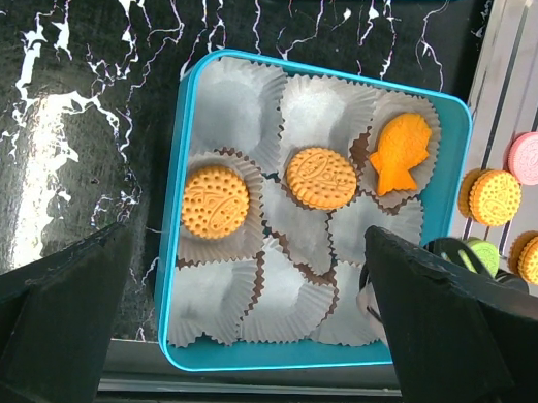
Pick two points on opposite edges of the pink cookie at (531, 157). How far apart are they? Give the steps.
True span ≈ 4.6 cm
Edges: (531, 131), (531, 185)
Span in pixels = 185 - 131 = 54 px
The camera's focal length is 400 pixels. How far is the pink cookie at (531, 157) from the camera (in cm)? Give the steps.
Distance = focal length × true span / span in pixels = 400 × 4.6 / 54 = 34.1 cm
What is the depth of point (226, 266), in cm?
28.3
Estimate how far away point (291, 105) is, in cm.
27.4
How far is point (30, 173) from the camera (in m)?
0.243
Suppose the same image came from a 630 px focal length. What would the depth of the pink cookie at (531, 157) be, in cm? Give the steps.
Distance = focal length × true span / span in pixels = 630 × 4.6 / 54 = 53.7 cm
